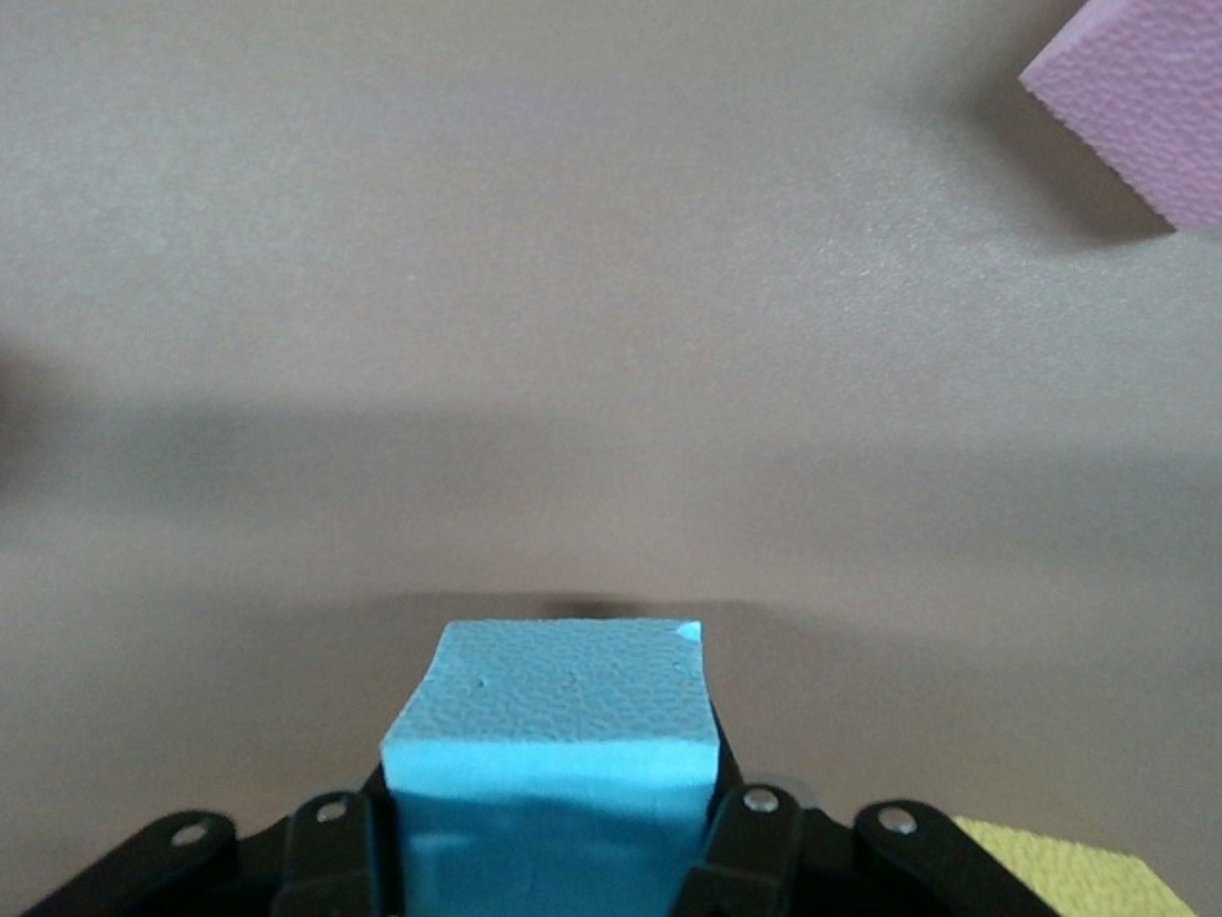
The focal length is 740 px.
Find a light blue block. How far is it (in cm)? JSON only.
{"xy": [548, 755], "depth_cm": 11.8}
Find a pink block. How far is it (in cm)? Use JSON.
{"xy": [1131, 75], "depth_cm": 15.8}
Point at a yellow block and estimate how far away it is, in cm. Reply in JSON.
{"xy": [1083, 879], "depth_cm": 20.3}
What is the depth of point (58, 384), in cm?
20.4
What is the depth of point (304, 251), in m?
0.197
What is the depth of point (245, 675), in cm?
21.6
